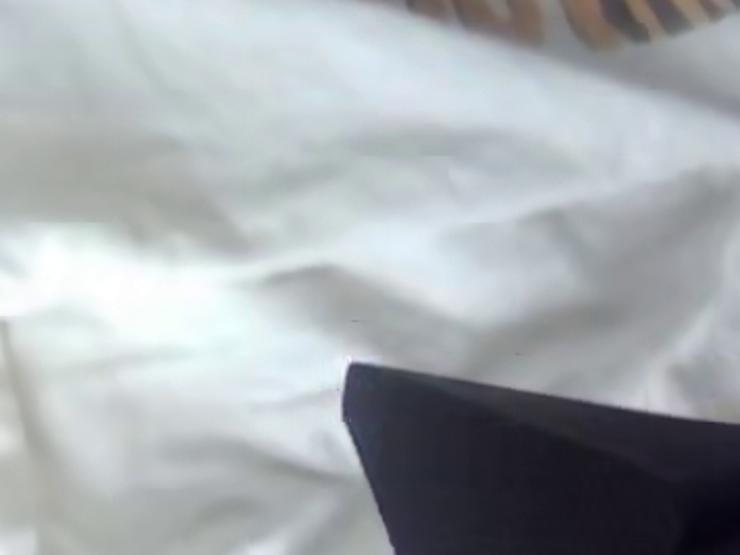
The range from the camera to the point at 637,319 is 29.5 centimetres.
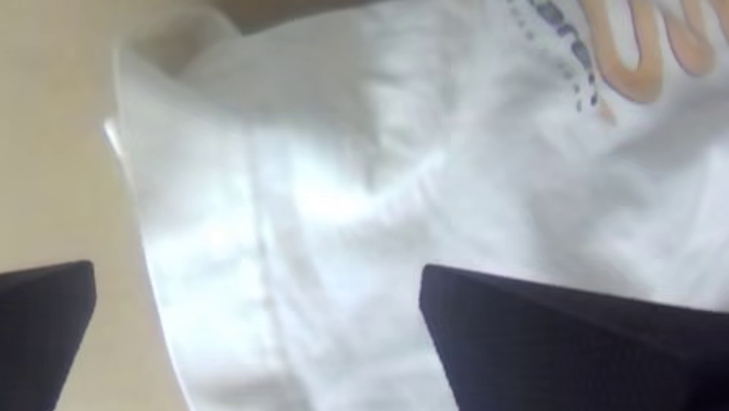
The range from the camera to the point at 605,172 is 20.6 centimetres.
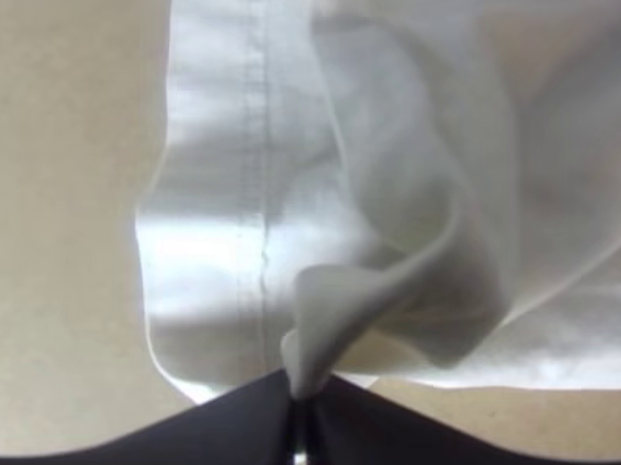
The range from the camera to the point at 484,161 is 12.5 centimetres.
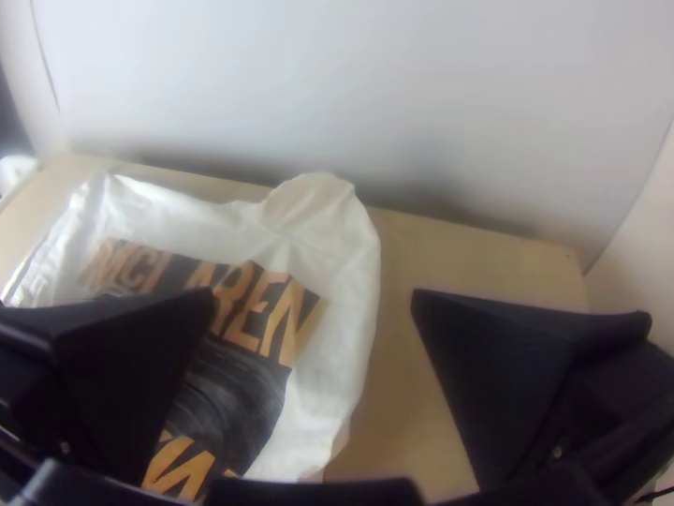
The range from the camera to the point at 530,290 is 40.7 centimetres.
